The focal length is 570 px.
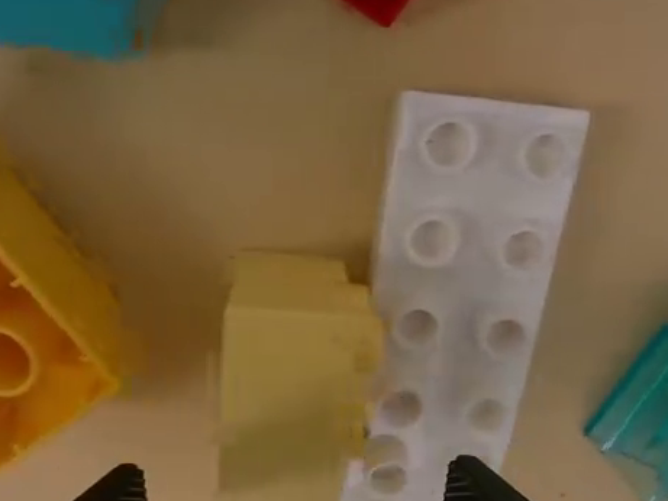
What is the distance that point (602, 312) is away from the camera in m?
0.120

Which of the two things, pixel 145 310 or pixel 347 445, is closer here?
pixel 347 445

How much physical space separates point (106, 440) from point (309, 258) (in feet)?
0.200

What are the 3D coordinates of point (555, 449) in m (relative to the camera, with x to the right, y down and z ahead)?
(0.050, 0.045, 0.128)

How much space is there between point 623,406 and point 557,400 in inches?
0.51

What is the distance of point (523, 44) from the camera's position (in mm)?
106

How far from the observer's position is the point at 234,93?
10.5cm

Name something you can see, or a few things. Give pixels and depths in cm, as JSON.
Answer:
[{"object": "pale yellow block", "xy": [290, 398], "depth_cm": 8.8}, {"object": "white brick", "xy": [473, 254], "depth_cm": 10.7}]

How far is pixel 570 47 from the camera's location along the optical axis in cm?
10.7

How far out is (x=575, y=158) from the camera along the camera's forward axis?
0.104 meters

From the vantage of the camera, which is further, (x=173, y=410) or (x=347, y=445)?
(x=173, y=410)

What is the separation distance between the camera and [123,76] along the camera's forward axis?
0.103 metres

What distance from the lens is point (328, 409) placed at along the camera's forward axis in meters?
0.089

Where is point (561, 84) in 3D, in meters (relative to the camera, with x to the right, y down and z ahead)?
(0.041, -0.030, 0.108)

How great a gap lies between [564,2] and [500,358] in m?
0.066

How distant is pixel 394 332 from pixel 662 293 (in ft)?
0.186

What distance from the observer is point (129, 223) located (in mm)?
110
